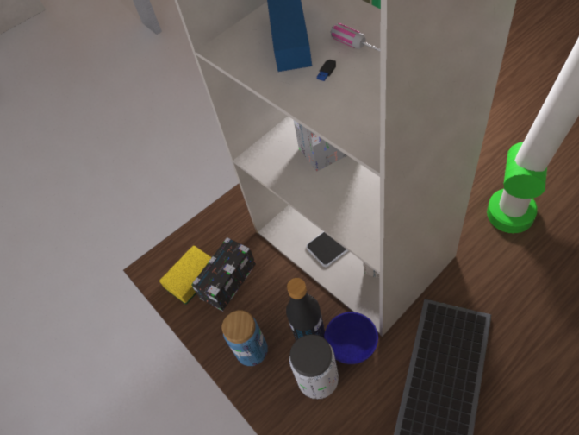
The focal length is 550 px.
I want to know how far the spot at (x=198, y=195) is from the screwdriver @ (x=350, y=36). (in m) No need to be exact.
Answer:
1.80 m
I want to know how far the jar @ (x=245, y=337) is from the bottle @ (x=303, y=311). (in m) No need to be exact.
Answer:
0.12 m
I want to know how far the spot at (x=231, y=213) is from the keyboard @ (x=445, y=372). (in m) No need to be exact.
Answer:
0.58 m
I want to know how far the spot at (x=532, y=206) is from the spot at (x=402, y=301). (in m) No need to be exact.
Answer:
0.37 m
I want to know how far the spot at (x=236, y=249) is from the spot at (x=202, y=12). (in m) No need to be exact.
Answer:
0.50 m
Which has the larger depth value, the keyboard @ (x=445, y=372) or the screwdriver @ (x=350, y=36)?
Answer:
The keyboard
